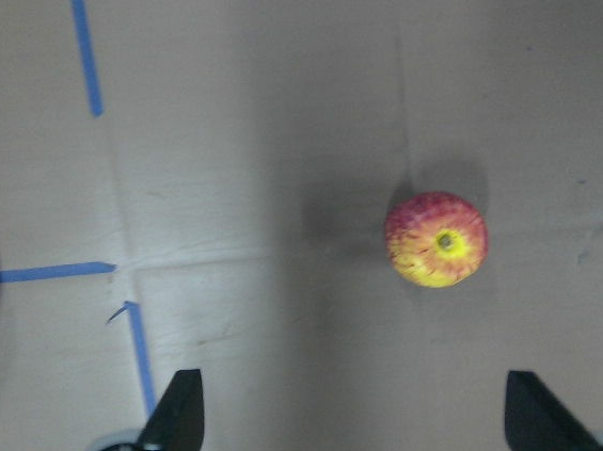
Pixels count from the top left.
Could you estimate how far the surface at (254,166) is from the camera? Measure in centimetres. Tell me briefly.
It's 38.9 centimeters away.
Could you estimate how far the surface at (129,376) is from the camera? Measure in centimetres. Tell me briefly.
It's 42.4 centimeters away.
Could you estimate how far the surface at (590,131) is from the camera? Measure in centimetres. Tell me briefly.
It's 38.5 centimeters away.
